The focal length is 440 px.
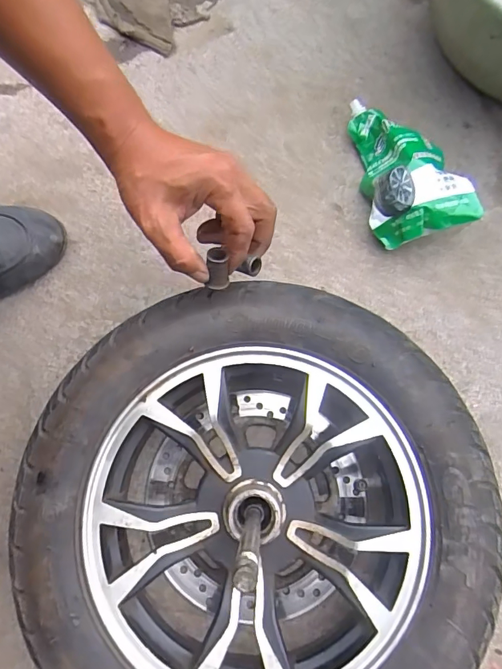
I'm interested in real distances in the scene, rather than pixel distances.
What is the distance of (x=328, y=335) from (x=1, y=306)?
0.367 meters

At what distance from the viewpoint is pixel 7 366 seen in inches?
18.82

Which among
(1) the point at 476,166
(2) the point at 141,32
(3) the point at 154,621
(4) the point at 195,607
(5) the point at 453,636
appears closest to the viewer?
(5) the point at 453,636

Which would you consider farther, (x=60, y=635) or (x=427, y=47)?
(x=427, y=47)

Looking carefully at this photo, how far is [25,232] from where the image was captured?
484 mm

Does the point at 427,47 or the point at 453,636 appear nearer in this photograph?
the point at 453,636

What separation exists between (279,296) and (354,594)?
243mm

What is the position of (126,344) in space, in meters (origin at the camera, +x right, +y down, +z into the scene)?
(-0.106, 0.009, 0.378)

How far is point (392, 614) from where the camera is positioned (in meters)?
0.331

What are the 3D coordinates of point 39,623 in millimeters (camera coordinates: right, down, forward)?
(-157, 215, 330)

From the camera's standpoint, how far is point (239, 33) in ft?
1.908

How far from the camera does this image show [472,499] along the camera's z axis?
0.342 metres

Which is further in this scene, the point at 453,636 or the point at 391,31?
the point at 391,31

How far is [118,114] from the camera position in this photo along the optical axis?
31.2 centimetres

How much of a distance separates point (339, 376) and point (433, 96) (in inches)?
15.53

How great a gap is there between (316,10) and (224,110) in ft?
0.575

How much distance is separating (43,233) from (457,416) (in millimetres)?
452

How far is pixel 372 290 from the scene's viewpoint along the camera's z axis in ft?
1.620

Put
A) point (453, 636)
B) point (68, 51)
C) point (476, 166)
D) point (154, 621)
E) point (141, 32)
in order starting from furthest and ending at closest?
1. point (141, 32)
2. point (476, 166)
3. point (154, 621)
4. point (453, 636)
5. point (68, 51)

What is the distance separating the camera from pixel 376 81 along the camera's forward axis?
541mm

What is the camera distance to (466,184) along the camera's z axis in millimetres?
462

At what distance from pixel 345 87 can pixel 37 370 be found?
1.641 feet

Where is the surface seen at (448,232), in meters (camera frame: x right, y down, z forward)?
(0.227, -0.117, 0.509)
